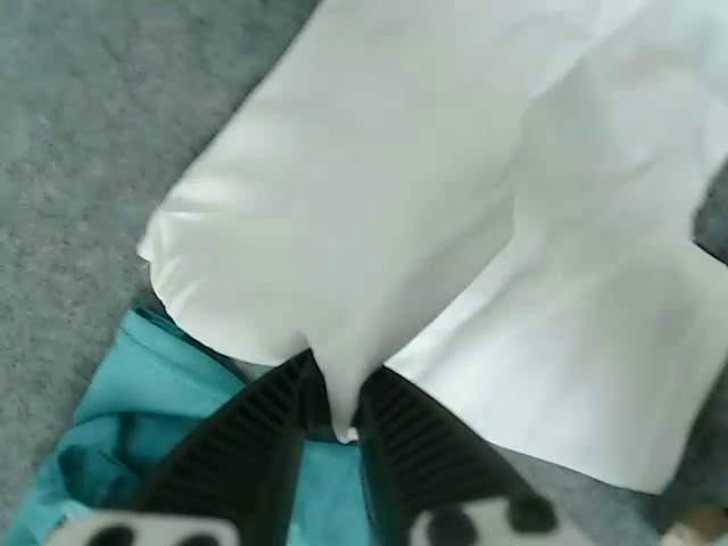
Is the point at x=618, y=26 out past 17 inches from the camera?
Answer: no
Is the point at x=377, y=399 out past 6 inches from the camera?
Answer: no
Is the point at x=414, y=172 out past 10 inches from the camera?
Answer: no
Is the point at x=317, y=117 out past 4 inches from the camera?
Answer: yes
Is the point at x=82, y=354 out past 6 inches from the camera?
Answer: yes
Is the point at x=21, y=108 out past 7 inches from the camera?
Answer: yes
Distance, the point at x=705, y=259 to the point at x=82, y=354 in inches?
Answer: 13 inches
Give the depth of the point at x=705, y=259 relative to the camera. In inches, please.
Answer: 9 inches
